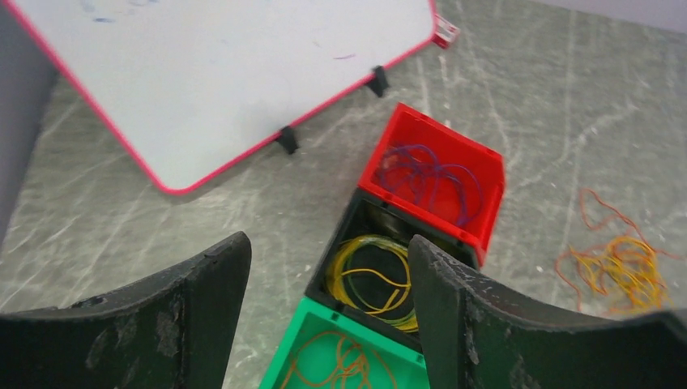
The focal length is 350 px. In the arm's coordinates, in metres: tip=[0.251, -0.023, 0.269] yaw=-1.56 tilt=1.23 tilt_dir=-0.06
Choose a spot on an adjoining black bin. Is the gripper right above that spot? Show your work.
Adjoining black bin: pixel (373, 218)
Where the gripper would land: (288, 287)
Gap right in the image ~ 0.087 m
Gap up in the image ~ 0.074 m
Image right, in the arm's axes = (cos(yaw), sin(yaw)) = (cos(-1.56), sin(-1.56)) = (0.011, -1.000)
Image up, in the arm's axes = (-sin(yaw), cos(yaw)) = (1.000, 0.011)
Move = gap right * image right + gap up * image up = 0.087 * (0.011, -1.000) + 0.074 * (1.000, 0.011) = (0.075, -0.086) m
New position = tip + move = (0.251, -0.023) + (0.075, -0.086) = (0.326, -0.109) m
Length of the move = sqrt(0.075**2 + (-0.086)**2) = 0.114 m
Lined up (within 0.02 m)? 0.114 >= 0.02, so no
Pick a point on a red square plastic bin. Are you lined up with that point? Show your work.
Red square plastic bin: pixel (450, 194)
Where the gripper would land: (288, 287)
Gap right in the image ~ 0.205 m
Gap up in the image ~ 0.125 m
Image right, in the arm's axes = (cos(yaw), sin(yaw)) = (cos(-1.56), sin(-1.56)) = (0.011, -1.000)
Image up, in the arm's axes = (-sin(yaw), cos(yaw)) = (1.000, 0.011)
Move = gap right * image right + gap up * image up = 0.205 * (0.011, -1.000) + 0.125 * (1.000, 0.011) = (0.127, -0.204) m
New position = tip + move = (0.251, -0.023) + (0.127, -0.204) = (0.378, -0.227) m
Length of the move = sqrt(0.127**2 + (-0.204)**2) = 0.240 m
Lined up (within 0.02 m)? 0.240 >= 0.02, so no
